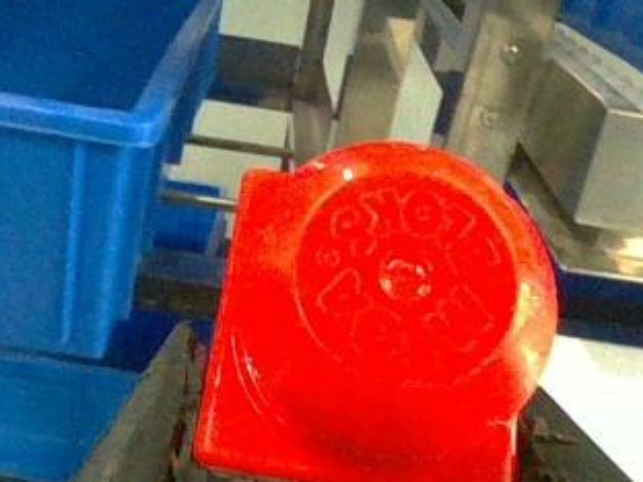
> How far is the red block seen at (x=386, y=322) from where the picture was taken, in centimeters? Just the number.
7.4
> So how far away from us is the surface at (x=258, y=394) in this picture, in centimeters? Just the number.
7.8
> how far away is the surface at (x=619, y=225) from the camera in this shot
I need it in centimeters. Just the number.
49.8
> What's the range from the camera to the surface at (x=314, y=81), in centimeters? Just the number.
125.9
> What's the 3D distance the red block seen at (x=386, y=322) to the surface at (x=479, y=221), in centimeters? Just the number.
1.3
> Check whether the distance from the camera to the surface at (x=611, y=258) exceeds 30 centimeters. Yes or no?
yes
